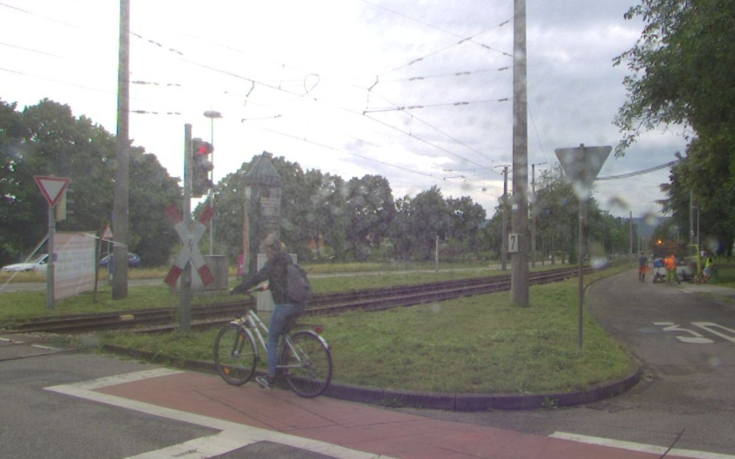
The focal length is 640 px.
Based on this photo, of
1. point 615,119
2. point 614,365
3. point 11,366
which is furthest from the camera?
point 615,119

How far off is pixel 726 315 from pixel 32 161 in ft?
166

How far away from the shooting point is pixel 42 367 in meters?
8.67

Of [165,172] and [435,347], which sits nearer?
[435,347]

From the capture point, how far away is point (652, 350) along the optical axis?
10.7 m

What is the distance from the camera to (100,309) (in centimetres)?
1728

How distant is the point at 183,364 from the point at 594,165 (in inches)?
250

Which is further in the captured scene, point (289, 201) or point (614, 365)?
point (289, 201)

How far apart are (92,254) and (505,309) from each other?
12873mm

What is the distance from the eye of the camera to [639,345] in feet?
36.8

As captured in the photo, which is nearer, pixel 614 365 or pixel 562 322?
pixel 614 365

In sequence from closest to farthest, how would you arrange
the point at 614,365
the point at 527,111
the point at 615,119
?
the point at 614,365 < the point at 527,111 < the point at 615,119

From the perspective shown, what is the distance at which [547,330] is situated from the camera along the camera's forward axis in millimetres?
10902

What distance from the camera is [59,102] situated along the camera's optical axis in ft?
190

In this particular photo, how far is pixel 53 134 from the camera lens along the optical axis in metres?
55.3

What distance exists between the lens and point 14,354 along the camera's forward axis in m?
9.92

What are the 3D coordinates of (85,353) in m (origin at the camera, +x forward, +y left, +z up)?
(9.90, 4.20, -1.80)

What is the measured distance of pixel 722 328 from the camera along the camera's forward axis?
44.7 feet

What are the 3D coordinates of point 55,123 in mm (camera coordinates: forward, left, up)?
(55520, 25778, 8417)

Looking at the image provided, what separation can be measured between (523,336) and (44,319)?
11422 mm

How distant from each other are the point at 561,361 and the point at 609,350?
188 cm

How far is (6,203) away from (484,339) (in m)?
50.3

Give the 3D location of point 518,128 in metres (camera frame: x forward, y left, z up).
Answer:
(17.76, -4.26, 2.72)
